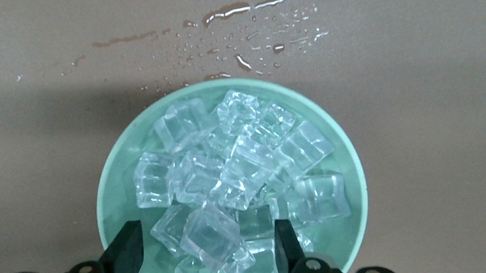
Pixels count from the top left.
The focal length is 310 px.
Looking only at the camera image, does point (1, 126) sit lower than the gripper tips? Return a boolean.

false

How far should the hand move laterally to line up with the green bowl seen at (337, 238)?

right: 6.8 centimeters

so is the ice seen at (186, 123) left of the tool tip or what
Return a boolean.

true

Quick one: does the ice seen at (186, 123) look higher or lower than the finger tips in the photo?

higher

